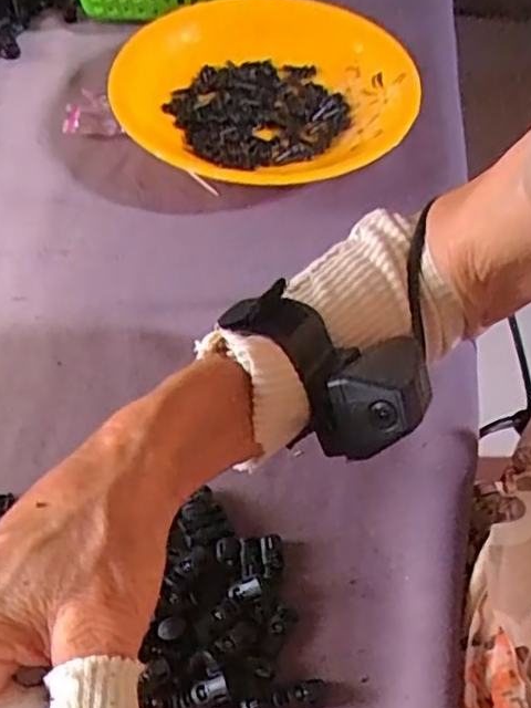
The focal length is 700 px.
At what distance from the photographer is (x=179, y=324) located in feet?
1.624

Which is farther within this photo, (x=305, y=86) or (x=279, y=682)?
(x=305, y=86)

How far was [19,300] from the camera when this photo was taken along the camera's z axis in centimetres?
50.3

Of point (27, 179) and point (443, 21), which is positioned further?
point (443, 21)

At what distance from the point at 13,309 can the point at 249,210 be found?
0.194 m

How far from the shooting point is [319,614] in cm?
36.3

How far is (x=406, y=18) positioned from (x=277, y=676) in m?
0.648

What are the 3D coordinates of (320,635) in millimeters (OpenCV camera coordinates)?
(30, 151, 356)

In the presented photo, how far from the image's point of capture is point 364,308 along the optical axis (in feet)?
1.065

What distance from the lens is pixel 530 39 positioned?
1.655 metres

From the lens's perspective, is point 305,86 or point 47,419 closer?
point 47,419

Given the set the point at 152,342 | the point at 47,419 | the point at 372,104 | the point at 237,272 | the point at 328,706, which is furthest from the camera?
the point at 372,104

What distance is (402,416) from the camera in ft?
0.835

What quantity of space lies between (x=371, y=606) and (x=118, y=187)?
14.99 inches

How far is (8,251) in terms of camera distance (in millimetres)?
534

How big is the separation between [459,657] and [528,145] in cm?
23.5

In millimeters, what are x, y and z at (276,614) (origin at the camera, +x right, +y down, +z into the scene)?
(6, 139, 355)

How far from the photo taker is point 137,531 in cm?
20.2

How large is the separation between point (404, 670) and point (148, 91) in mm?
502

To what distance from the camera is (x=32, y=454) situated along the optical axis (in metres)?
0.421

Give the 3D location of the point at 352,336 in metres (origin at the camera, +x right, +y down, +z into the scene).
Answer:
(0.038, -0.006, 0.312)

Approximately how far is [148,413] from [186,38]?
52.2cm

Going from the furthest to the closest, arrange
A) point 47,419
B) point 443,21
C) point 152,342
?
point 443,21 → point 152,342 → point 47,419
